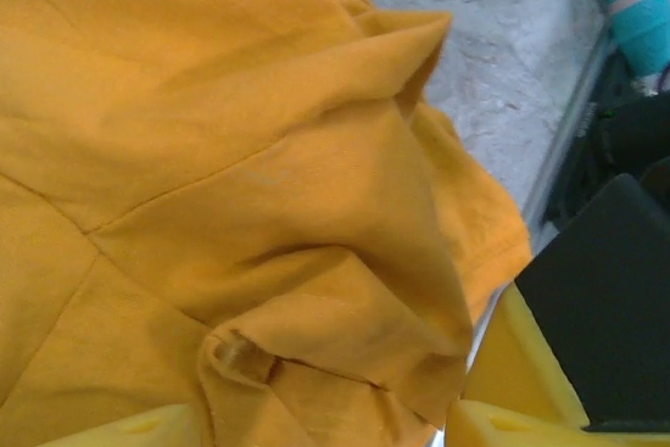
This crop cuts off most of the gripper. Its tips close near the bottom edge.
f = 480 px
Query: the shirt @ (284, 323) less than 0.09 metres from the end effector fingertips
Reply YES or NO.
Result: YES.
